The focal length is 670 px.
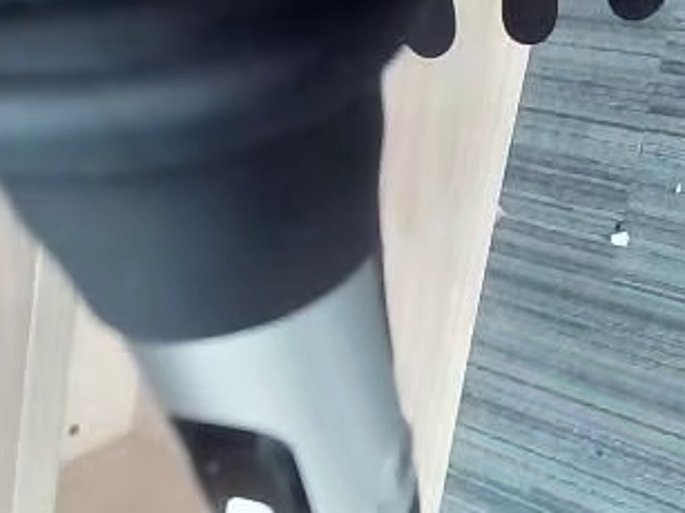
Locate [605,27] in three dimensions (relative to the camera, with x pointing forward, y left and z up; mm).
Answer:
(554, -228, 200)

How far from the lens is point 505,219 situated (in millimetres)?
628

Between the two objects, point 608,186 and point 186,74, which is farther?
point 608,186

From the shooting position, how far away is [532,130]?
60.1cm

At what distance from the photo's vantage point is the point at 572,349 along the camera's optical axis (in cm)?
61.1

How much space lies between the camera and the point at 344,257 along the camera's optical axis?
7.0 centimetres

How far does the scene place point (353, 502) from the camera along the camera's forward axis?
0.08 meters

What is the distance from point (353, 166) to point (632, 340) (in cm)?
57.9

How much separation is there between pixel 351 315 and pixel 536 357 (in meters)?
0.59

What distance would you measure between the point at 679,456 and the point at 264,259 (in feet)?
2.01

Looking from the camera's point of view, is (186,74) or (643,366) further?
(643,366)

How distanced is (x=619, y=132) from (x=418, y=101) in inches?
7.09

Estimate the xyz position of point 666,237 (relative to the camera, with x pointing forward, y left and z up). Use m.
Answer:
(0.552, -0.276, 0.016)

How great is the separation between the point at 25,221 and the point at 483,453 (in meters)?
0.66

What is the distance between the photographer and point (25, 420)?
0.26 m

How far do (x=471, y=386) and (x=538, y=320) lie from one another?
0.10 metres

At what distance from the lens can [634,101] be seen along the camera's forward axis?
55.0cm

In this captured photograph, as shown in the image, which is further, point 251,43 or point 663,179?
point 663,179

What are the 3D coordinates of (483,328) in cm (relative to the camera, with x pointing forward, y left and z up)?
(65.6, -13.6, -7.0)

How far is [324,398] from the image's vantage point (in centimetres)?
7.5

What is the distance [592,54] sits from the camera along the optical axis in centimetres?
56.3
